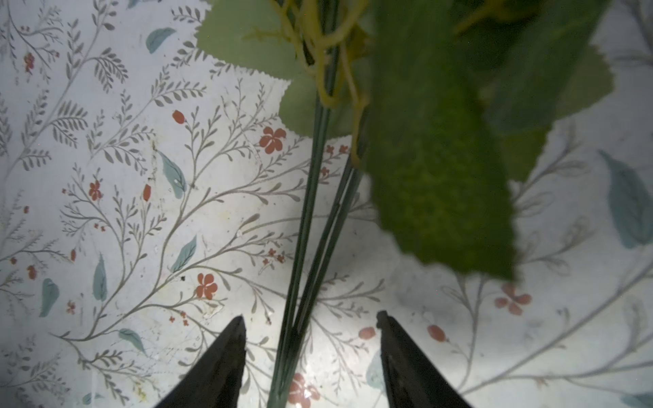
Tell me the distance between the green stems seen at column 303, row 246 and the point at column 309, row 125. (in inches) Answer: 2.3
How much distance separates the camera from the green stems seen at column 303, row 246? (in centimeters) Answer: 11.9
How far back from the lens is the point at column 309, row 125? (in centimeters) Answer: 11.5
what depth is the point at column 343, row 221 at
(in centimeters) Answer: 11.3
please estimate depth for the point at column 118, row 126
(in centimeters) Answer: 15.2
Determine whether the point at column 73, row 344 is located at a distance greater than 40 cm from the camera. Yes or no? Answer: no
